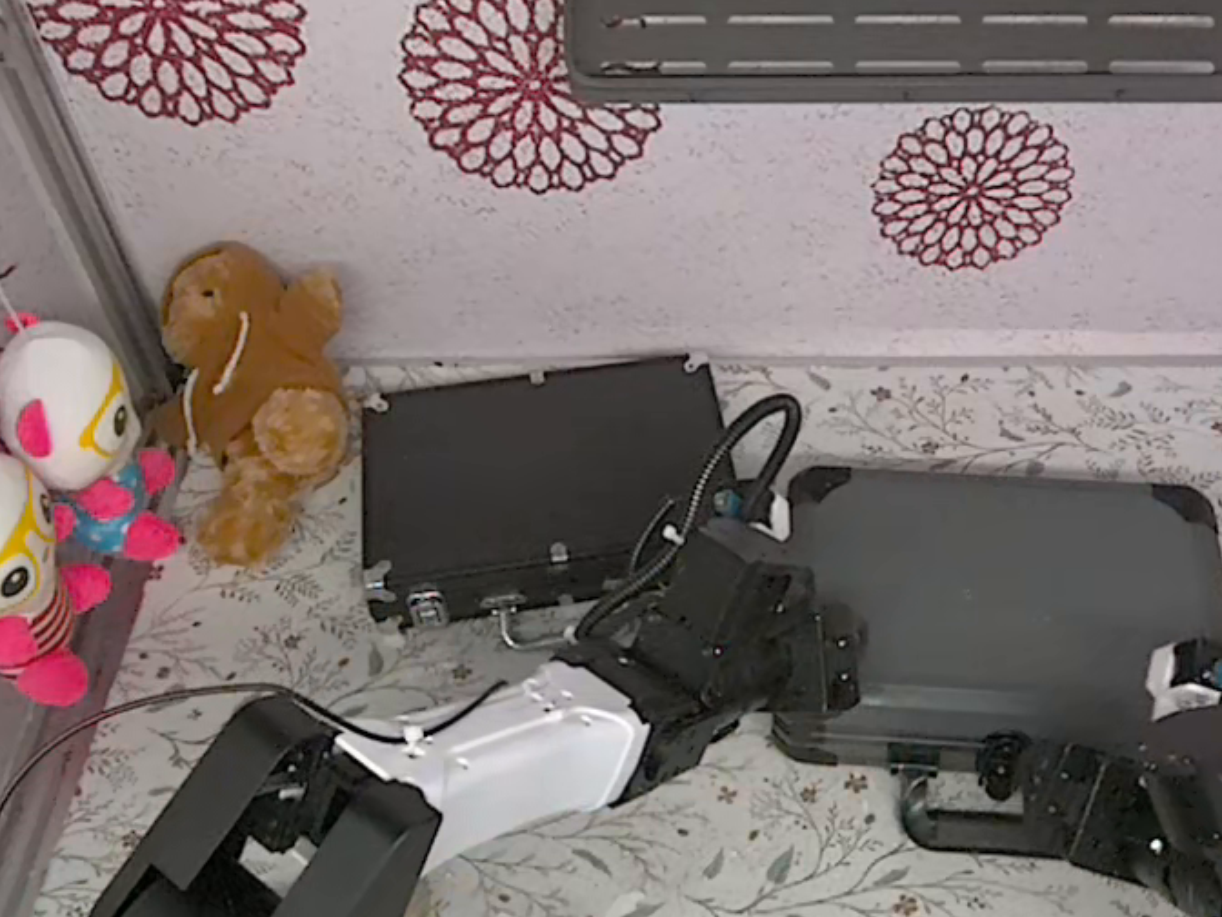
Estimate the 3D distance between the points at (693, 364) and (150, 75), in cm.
48.0
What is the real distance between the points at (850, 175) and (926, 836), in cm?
54.3
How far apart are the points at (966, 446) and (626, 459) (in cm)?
30.4
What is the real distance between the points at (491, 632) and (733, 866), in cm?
26.8
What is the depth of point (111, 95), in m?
1.06
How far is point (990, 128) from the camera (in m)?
1.11
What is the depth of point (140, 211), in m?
1.15
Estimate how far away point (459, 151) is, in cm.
111.4
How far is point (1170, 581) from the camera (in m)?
0.98
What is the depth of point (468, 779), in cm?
55.3
